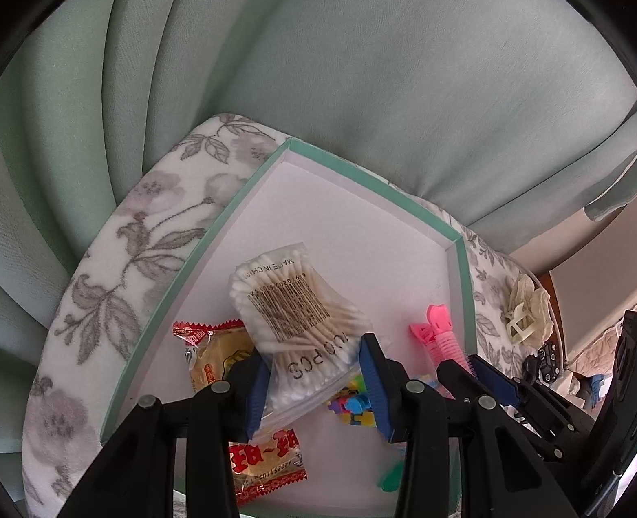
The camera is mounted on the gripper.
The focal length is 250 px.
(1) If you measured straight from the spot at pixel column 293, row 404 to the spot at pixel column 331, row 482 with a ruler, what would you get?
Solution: about 78 mm
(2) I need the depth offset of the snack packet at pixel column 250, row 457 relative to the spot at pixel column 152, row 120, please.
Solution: about -76 mm
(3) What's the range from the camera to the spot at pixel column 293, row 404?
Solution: about 96 mm
